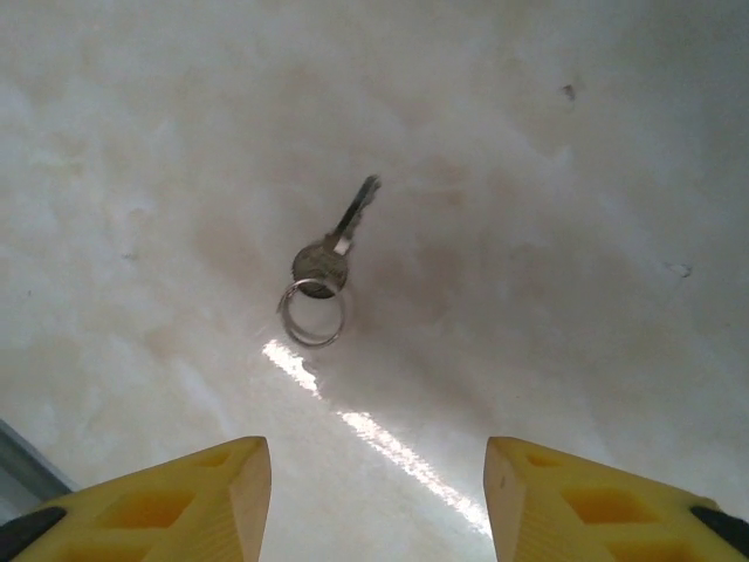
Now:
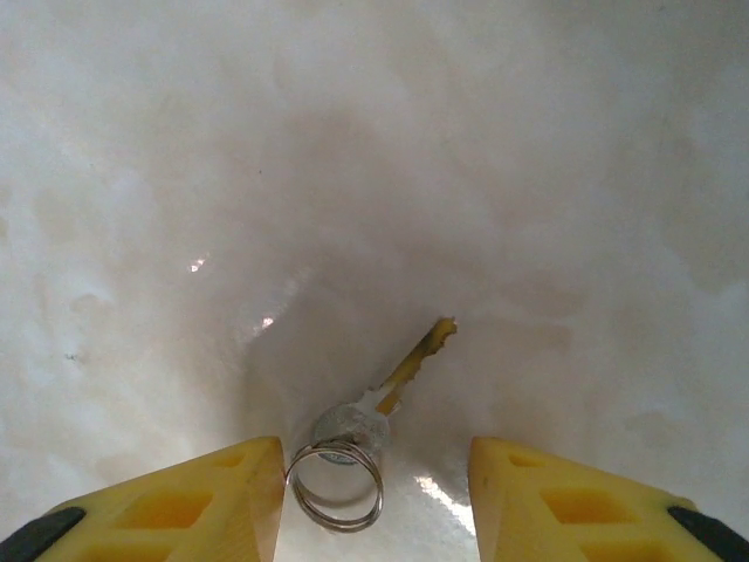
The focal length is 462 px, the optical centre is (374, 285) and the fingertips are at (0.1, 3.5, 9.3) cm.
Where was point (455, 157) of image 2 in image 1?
[373, 87]
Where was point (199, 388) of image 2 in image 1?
[217, 268]
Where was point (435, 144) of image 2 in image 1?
[359, 81]
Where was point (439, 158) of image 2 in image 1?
[362, 89]
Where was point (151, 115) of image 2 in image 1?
[177, 83]
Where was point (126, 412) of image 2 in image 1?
[166, 293]
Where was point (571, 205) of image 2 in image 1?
[449, 109]
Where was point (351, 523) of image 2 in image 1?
[320, 342]
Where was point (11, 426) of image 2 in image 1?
[82, 315]
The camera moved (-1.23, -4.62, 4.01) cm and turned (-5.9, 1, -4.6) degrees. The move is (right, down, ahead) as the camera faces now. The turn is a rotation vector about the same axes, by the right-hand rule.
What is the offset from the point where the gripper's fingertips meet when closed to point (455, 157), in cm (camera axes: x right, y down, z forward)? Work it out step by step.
In image 1: (373, 87)
Lens distortion: small
Without the rotation = (373, 87) rotated by (5.9, -1, 4.6) degrees = (383, 28)
Disparity in y = 28 − 157 = -129 px
Pixels from centre = 28 − 285 = -257 px
Depth = (focal length × move down − pixels from centre × move ahead) / disparity = (462 × (-4.62) − (-257) × 4.01) / (-129) = (-2134.44 − (-1030.57)) / (-129) = -1103.87 / (-129) = 8.6 cm
Right of the camera = (x − centre x) × depth / focal length = (455 − 374) × 8.6 / 462 = 1.5 cm
Down from the camera = (y − centre y) × depth / focal length = (157 − 285) × 8.6 / 462 = -2.4 cm
From the fingertips = (right, down, depth) − fingertips = (1.5, -2.4, 8.6) − (0.1, 3.5, 9.3) = (1.4, -5.9, -0.7) cm
Between the fingers? no
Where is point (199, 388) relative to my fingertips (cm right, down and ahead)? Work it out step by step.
In image 1: (217, 268)
Lens distortion: small
Without the rotation = (217, 268) rotated by (5.9, -1, 4.6) degrees = (210, 207)
Disparity in y = 207 − 388 = -181 px
Pixels from centre = 207 − 285 = -78 px
Depth = (focal length × move down − pixels from centre × move ahead) / disparity = (462 × (-4.62) − (-78) × 4.01) / (-181) = (-2134.44 − (-312.78)) / (-181) = -1821.66 / (-181) = 10.1 cm
Right of the camera = (x − centre x) × depth / focal length = (199 − 374) × 10.1 / 462 = -3.8 cm
Down from the camera = (y − centre y) × depth / focal length = (388 − 285) × 10.1 / 462 = 2.3 cm
From the fingertips = (right, down, depth) − fingertips = (-3.8, 2.3, 10.1) − (0.1, 3.5, 9.3) = (-3.9, -1.2, 0.8) cm
Between the fingers? maybe
